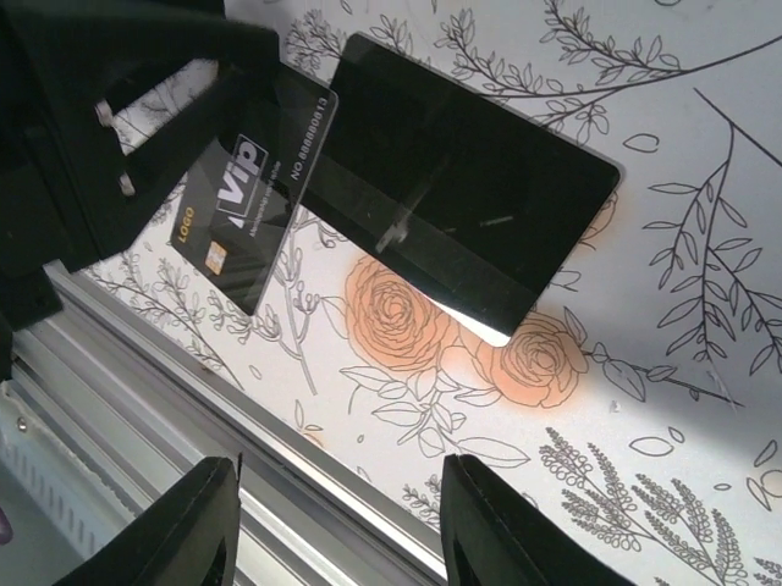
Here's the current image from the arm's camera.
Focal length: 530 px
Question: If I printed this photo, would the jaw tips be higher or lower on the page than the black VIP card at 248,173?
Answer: lower

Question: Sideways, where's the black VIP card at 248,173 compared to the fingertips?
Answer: left: 3.6 centimetres

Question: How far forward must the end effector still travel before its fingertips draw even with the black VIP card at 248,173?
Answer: 11.4 centimetres

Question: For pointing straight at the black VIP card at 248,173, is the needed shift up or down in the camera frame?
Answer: up

